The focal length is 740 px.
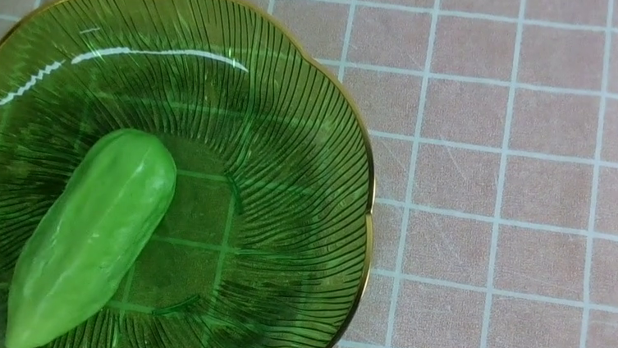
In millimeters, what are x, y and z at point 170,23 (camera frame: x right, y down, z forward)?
(-79, -85, 426)

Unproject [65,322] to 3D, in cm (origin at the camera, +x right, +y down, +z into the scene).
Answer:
(-12.5, 7.6, 37.3)

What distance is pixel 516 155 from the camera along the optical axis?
1.382ft

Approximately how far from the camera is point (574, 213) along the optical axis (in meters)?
0.410

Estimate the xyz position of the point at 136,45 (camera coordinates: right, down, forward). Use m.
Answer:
(-0.100, -0.074, 0.432)

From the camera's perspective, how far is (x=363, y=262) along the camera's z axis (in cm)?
36.8

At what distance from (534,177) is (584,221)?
0.115ft

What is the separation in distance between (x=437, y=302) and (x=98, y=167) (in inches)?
7.56

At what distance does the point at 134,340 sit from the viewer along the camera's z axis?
0.398 m

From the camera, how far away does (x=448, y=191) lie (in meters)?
0.417

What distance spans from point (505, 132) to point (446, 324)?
11.4 centimetres

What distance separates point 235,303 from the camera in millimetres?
401

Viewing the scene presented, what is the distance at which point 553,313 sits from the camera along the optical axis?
0.393 meters

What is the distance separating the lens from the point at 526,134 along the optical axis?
0.425 m

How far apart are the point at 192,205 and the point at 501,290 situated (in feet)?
0.575

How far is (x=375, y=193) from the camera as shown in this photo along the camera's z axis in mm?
418

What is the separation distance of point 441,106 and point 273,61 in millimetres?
99

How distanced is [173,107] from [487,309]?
0.688 ft
